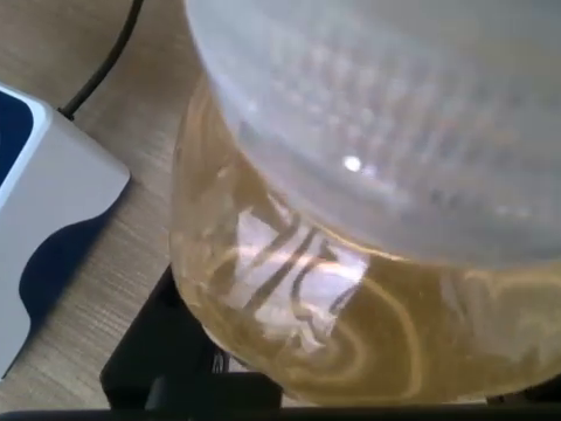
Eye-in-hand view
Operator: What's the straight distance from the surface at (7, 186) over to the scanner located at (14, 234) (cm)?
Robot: 1.9 centimeters
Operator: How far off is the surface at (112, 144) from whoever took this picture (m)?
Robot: 0.204 meters
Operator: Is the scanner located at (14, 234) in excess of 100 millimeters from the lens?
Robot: Yes
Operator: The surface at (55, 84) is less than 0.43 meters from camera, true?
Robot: Yes
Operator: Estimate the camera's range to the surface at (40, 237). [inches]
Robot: 6.0 inches
